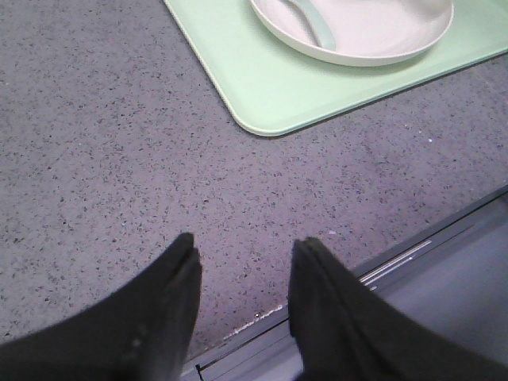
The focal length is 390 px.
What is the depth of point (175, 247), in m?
0.10
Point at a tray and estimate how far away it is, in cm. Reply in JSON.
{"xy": [269, 88], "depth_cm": 37.4}
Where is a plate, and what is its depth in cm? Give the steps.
Position in the image: (373, 32)
Endpoints: (272, 33), (444, 33)
Apparent size = 444 - 272 = 172 px
Actual size ≈ 17.3 cm
Distance = focal length · actual size / apparent size = 390 · 17.3 / 172 = 39.2 cm
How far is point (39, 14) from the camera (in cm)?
41.0
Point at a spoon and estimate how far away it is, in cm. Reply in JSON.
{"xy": [309, 20], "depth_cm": 41.1}
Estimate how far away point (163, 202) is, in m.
0.30
